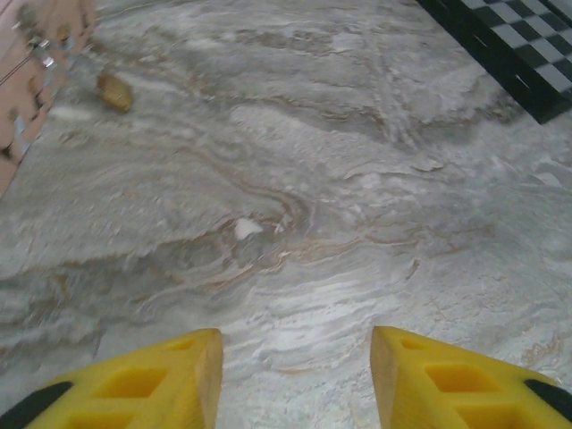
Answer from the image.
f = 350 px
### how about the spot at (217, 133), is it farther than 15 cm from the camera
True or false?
True.

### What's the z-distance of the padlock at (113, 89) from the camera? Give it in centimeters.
29.1 cm.

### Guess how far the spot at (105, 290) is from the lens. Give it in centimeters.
23.8 cm.

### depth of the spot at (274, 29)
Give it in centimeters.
41.1 cm.

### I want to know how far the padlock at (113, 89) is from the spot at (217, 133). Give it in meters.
0.092 m.

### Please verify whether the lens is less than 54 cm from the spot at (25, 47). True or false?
True.

